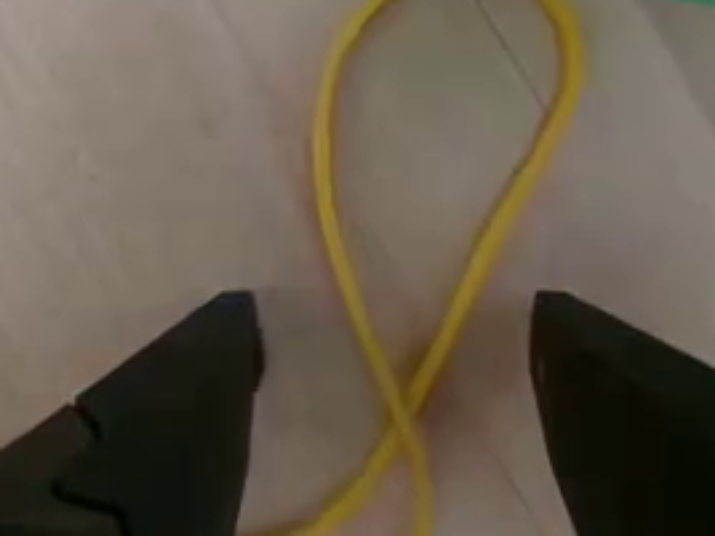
Prompt: For this image, determine the depth of the spot at (x=60, y=89).
Response: 0.095m

Prompt: How much is the distance from the spot at (x=60, y=89) to the spot at (x=185, y=444)?
Response: 0.046m

Prompt: From the camera, how far is the spot at (x=185, y=444)?
Response: 0.071m

